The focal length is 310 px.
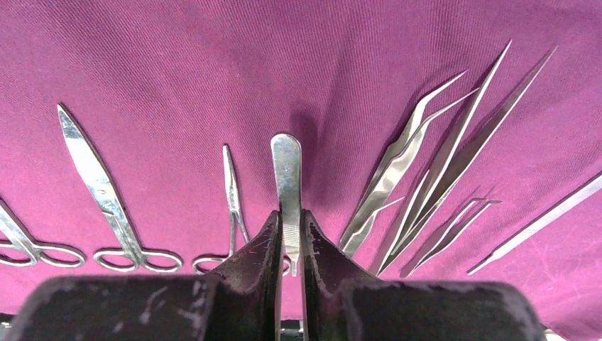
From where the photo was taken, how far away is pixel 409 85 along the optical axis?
0.108 m

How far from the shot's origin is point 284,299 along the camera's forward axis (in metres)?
0.252

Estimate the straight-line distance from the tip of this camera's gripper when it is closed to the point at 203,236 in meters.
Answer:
0.062

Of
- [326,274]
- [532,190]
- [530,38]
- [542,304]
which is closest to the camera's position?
[326,274]

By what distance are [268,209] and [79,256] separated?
5.01 inches

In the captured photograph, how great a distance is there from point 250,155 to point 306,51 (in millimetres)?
52

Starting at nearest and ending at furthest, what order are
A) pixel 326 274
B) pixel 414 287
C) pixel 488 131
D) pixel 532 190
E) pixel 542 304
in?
pixel 414 287 → pixel 326 274 → pixel 488 131 → pixel 532 190 → pixel 542 304

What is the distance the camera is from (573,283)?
25.8 centimetres

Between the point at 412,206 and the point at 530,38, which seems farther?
the point at 412,206

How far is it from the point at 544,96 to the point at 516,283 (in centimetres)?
20.3

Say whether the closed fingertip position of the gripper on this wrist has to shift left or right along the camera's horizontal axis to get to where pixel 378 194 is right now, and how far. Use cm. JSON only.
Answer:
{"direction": "right", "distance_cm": 4.2}

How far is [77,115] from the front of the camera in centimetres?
11.1

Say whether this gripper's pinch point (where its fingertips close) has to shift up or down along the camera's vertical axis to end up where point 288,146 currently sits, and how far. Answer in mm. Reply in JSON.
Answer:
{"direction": "up", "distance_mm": 30}

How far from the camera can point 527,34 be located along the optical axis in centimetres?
9.5

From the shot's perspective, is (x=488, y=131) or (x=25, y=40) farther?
(x=488, y=131)

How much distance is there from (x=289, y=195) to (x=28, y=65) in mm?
100

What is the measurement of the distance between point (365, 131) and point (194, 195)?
0.087 meters

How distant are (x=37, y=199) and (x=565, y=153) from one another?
249 millimetres

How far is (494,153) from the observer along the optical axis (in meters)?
0.136

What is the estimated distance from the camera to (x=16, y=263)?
189mm

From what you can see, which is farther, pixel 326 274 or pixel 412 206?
pixel 412 206

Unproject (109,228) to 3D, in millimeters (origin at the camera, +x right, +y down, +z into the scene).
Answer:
(-106, 31, 168)

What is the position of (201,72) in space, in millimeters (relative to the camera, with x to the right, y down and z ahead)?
(-33, -33, 101)

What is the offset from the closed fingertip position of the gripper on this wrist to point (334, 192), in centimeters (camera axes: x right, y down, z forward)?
(2.0, -1.0, 0.3)

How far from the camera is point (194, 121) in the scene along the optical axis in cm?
11.5

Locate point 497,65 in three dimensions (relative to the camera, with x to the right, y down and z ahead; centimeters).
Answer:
(6.6, -3.6, 10.1)

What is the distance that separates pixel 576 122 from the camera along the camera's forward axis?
0.406 feet
